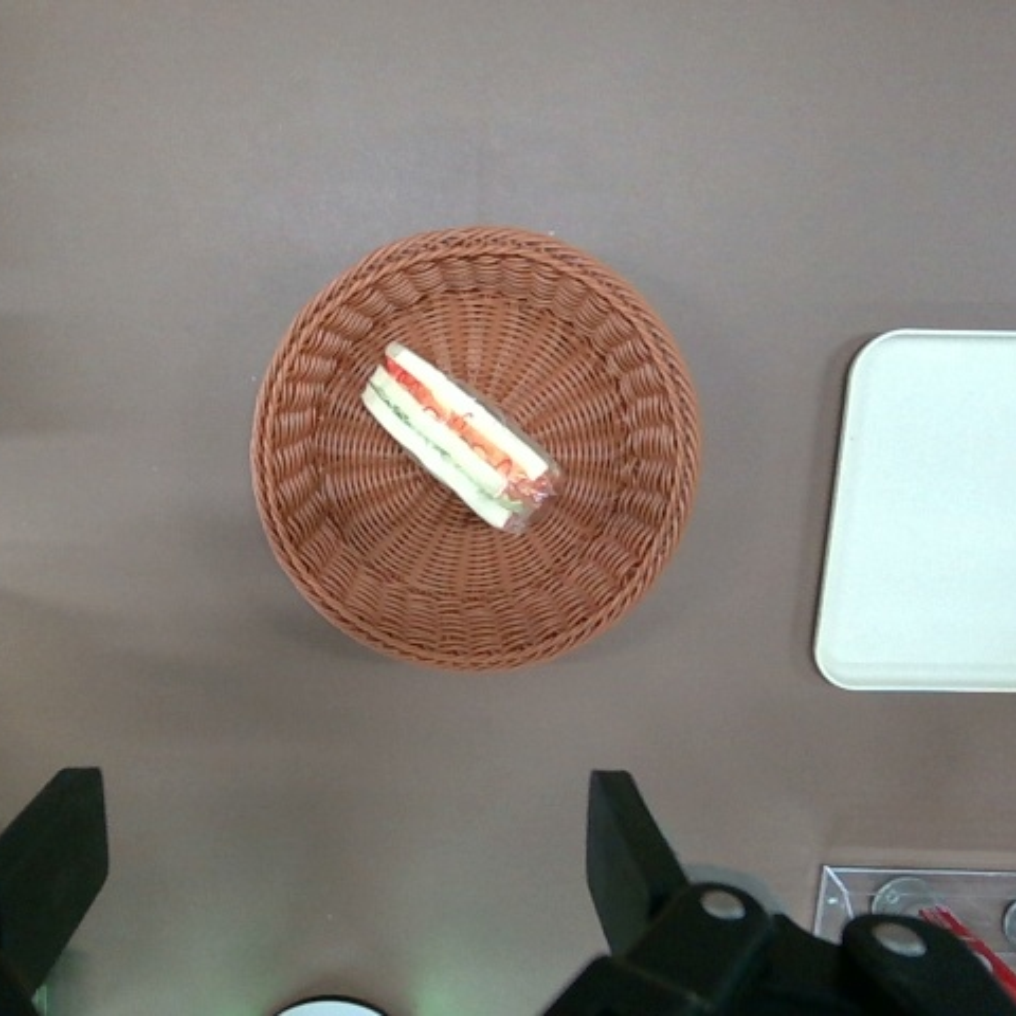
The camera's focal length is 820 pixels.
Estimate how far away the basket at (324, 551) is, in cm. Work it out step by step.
True size ≈ 29.0 cm
Edges: (449, 668), (501, 228)
Size in the image = √((501 − 449)² + (668 − 228)²) = 443 px
Distance = focal length × true size ÷ size in the image = 820 × 29.0 ÷ 443 = 53.7 cm
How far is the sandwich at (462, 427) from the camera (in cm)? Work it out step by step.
True size ≈ 4.9 cm
Edges: (428, 468), (481, 405)
Size in the image = √((481 − 428)² + (468 − 405)²) = 82 px
Distance = focal length × true size ÷ size in the image = 820 × 4.9 ÷ 82 = 49.0 cm
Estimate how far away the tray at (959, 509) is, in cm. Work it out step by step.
True size ≈ 26.9 cm
Edges: (949, 331), (949, 691)
Size in the image = 691 − 331 = 360 px
Distance = focal length × true size ÷ size in the image = 820 × 26.9 ÷ 360 = 61.3 cm
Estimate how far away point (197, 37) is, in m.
0.54
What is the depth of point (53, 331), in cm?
57.8
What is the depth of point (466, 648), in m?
0.58
